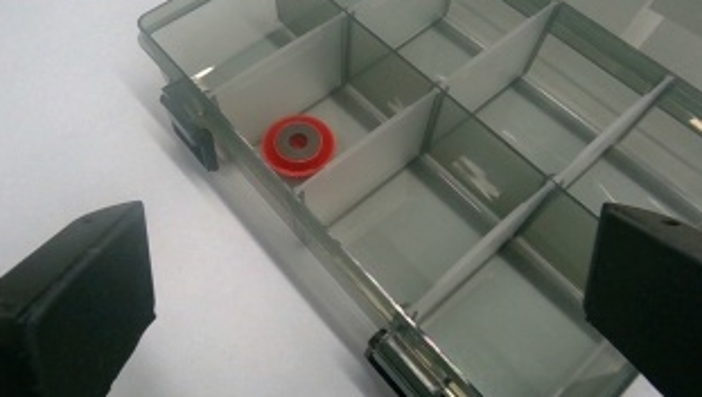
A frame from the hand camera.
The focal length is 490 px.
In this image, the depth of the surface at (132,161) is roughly 20 cm.
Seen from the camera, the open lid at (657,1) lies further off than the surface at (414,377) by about 12 cm.
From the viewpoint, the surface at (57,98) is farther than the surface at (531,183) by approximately 5 cm.
